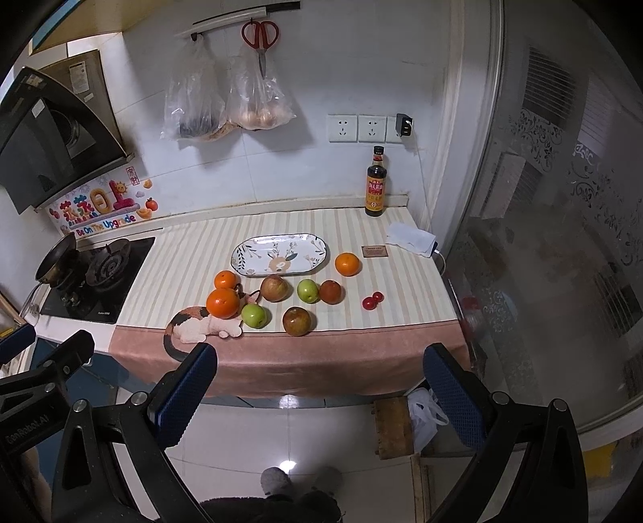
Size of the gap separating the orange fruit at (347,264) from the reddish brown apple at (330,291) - 6.0 cm
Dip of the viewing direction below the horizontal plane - 47°
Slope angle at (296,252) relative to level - 1°
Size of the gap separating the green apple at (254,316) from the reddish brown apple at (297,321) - 5.0 cm
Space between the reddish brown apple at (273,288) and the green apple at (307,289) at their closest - 2.7 cm
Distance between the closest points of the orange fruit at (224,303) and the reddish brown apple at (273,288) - 5.5 cm
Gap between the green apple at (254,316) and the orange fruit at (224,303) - 2.4 cm
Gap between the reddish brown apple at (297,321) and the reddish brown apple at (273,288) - 6.1 cm
